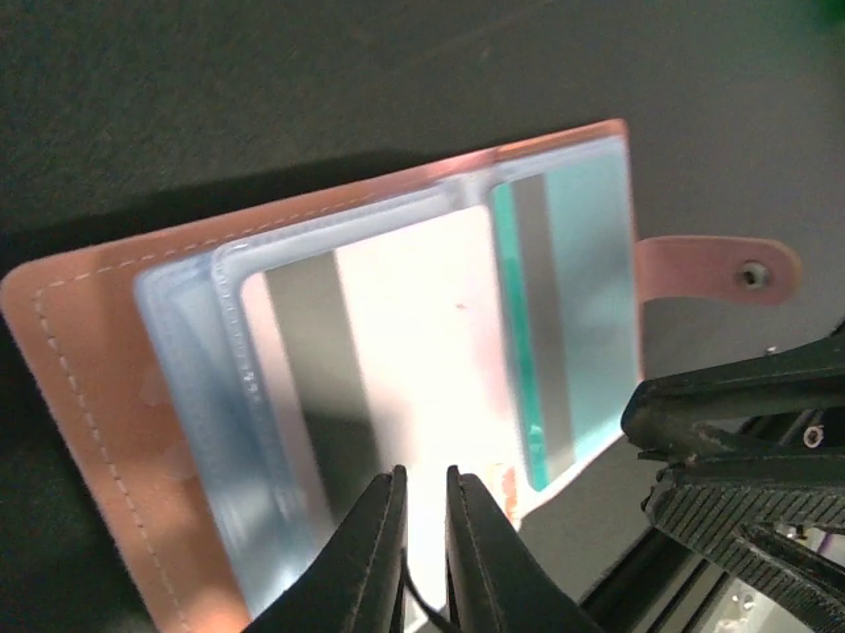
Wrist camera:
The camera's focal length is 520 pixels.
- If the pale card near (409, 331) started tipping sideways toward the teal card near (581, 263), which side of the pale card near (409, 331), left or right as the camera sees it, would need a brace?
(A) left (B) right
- (B) right
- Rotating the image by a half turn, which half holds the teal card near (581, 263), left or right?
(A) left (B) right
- (A) left
